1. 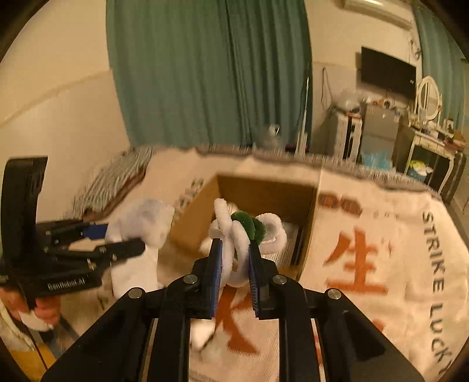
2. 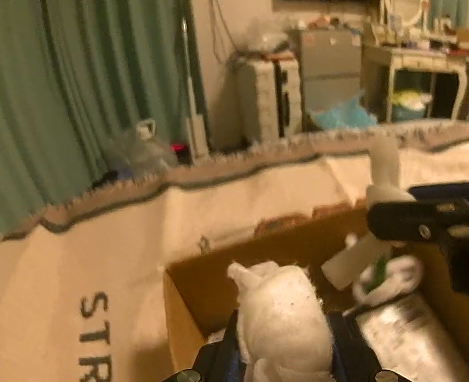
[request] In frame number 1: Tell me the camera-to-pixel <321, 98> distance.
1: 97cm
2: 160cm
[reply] 2: 160cm
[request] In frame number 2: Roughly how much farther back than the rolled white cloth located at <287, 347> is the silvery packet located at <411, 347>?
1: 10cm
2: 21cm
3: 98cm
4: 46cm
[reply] 1: 10cm
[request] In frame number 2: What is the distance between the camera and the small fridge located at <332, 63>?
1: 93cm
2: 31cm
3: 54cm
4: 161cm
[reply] 4: 161cm
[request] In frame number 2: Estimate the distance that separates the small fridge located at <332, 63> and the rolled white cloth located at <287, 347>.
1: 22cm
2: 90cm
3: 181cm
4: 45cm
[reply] 3: 181cm
